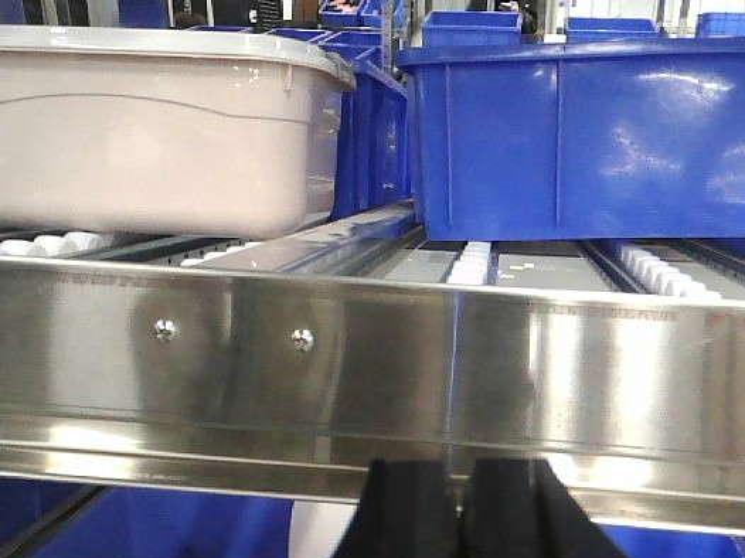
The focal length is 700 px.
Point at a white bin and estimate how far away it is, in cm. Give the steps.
Position in the image: (136, 131)
Edge pixels: (169, 232), (178, 31)
Apparent size = √((178 − 169)² + (232 − 31)²) = 201 px
Actual size ≈ 15.3 cm
Distance = focal length × actual size ÷ apparent size = 700 × 15.3 ÷ 201 = 53.3 cm
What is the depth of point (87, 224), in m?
0.571
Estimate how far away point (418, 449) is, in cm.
28.8
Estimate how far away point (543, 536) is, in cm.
9.3
